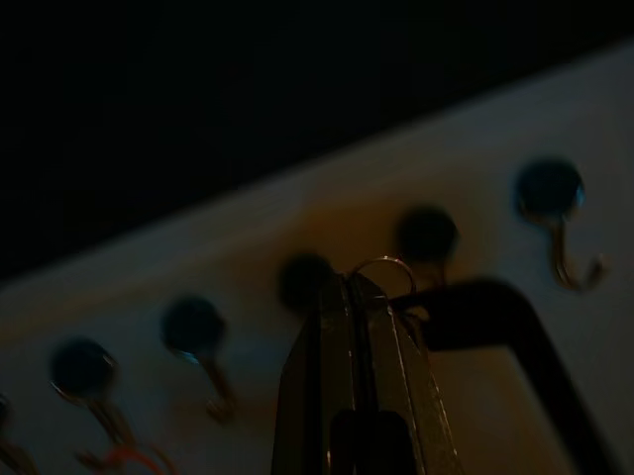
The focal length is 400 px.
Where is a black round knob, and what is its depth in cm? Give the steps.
Location: (549, 183)
Edges: (516, 187), (582, 187)
Span in the image = 582 - 516 = 66 px
True span ~ 2.1 cm
Depth = focal length * true span / span in the image = 400 * 2.1 / 66 = 12.7 cm
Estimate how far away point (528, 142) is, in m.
0.13
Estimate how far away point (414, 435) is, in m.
0.06
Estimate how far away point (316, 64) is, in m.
0.14
